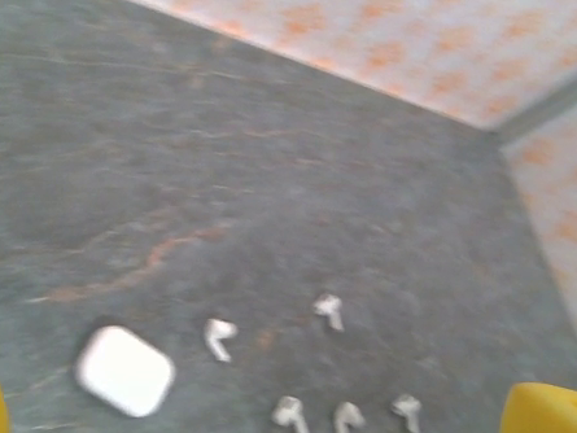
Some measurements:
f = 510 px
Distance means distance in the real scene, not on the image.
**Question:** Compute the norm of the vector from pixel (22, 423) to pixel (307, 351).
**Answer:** roughly 233 millimeters

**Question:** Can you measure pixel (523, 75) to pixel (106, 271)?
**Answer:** roughly 710 millimeters

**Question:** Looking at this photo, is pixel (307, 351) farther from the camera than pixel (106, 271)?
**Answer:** yes

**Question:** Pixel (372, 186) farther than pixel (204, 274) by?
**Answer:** roughly 199 millimeters

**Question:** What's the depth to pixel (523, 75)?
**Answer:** roughly 807 millimeters

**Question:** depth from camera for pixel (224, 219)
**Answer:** roughly 450 millimeters

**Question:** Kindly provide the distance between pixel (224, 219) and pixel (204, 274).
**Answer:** roughly 59 millimeters

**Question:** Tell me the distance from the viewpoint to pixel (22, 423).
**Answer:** roughly 288 millimeters

